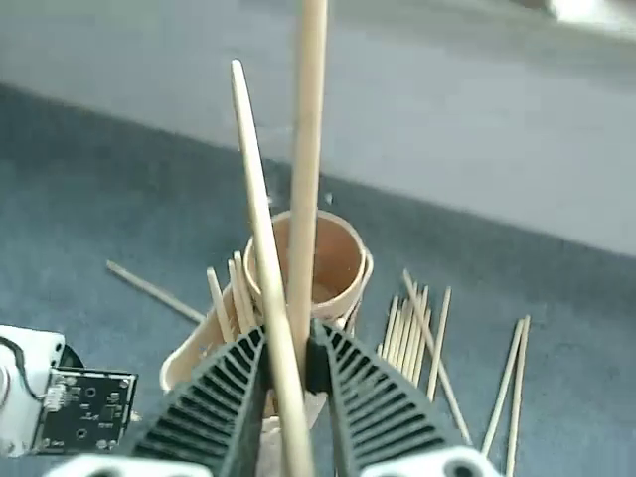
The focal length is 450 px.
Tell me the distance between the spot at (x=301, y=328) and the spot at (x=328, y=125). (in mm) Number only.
470
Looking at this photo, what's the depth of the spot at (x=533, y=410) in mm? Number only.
389
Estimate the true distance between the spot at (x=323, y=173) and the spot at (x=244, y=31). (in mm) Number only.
181
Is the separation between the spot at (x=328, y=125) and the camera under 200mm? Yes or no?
No
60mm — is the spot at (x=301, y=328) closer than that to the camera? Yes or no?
No
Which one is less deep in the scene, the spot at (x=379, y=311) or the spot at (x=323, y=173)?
spot at (x=379, y=311)
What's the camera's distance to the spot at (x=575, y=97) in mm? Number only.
440
